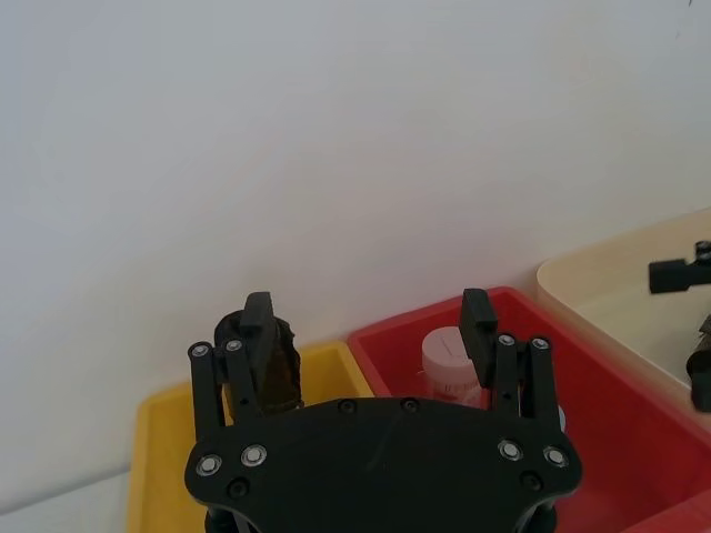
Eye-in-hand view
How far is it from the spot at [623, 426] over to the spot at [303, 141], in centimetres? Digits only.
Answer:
32.5
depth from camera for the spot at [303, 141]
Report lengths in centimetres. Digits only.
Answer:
34.5
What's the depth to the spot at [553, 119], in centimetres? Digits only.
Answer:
40.7
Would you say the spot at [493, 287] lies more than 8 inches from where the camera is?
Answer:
yes
